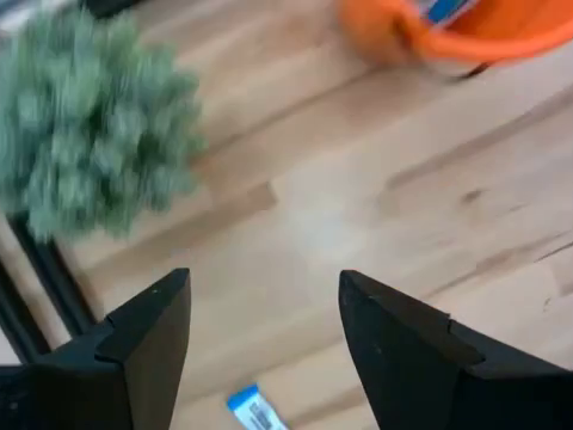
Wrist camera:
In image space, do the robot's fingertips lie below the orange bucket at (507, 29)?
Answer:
Yes.
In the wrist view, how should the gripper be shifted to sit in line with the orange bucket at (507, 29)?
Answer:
Right by 18 centimetres, up by 9 centimetres.
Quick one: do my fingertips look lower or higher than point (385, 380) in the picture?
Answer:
Higher.
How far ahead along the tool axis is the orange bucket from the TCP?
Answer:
20 centimetres.
